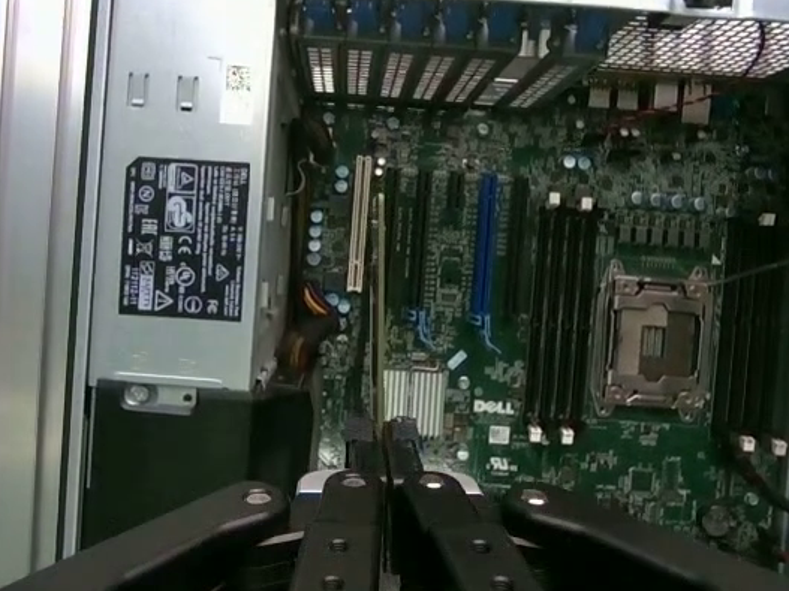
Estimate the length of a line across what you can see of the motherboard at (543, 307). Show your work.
Real size: about 30.7 cm
Edges: (313, 287), (783, 328)
Size in the image = sqrt((783 - 313)^2 + (328 - 287)^2) = 472 px
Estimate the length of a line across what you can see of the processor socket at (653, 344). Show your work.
Real size: about 8.3 cm
Edges: (649, 407), (658, 279)
Size in the image = sqrt((658 - 649)^2 + (407 - 279)^2) = 128 px
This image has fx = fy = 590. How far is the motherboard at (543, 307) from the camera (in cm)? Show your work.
Depth = focal length * real size / size in the image = 590 * 30.7 / 472 = 38.4 cm
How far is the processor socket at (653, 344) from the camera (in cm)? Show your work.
Depth = focal length * real size / size in the image = 590 * 8.3 / 128 = 38.3 cm
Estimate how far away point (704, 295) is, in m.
0.379
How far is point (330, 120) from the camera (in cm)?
38.1
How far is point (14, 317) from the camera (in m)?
0.402
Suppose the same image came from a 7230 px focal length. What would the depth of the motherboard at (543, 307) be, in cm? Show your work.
Depth = focal length * real size / size in the image = 7230 * 30.7 / 472 = 470.3 cm
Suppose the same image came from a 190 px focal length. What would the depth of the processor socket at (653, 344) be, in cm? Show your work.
Depth = focal length * real size / size in the image = 190 * 8.3 / 128 = 12.3 cm
